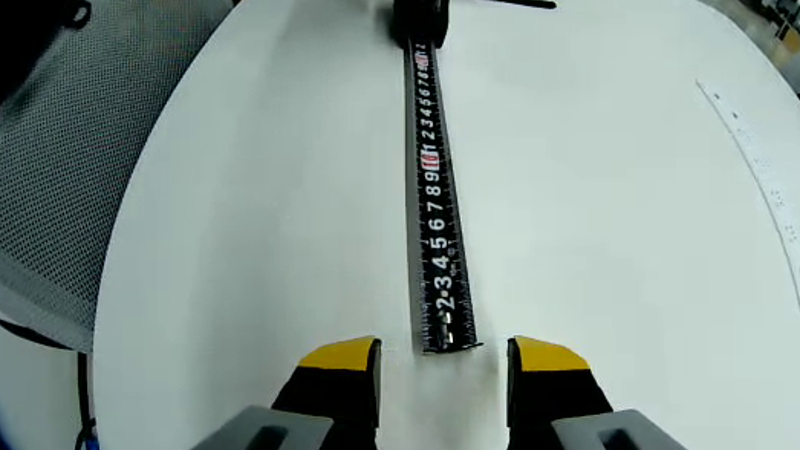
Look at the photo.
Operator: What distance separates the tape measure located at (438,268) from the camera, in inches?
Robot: The distance from the camera to the tape measure located at (438,268) is 5.9 inches.
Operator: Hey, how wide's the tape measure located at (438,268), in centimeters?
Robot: The span of the tape measure located at (438,268) from edge to edge is 2.5 centimeters.
